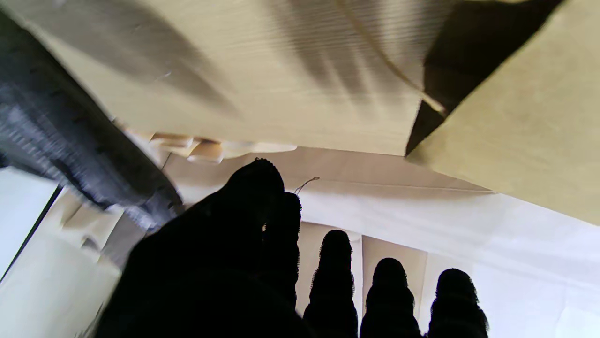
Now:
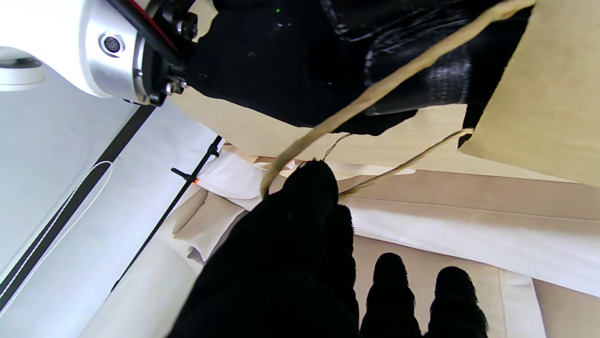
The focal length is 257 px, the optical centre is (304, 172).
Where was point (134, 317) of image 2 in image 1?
[24, 317]
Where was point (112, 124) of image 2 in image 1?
out of view
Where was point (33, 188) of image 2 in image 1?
out of view
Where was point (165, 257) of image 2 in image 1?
[54, 250]
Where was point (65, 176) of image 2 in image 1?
out of view
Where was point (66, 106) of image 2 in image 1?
out of view
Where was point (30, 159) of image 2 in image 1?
out of view
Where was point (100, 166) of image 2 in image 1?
out of view
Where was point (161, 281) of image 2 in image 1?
[53, 275]
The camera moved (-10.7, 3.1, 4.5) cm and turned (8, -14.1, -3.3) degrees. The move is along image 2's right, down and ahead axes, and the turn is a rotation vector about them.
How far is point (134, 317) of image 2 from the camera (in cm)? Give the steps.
In image 1: (24, 317)
Lens distortion: too large to triangulate
Estimated depth ≈ 74.8 cm
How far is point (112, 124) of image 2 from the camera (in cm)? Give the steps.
In image 1: out of view, so can't triangulate
Estimated depth ≈ 86.5 cm
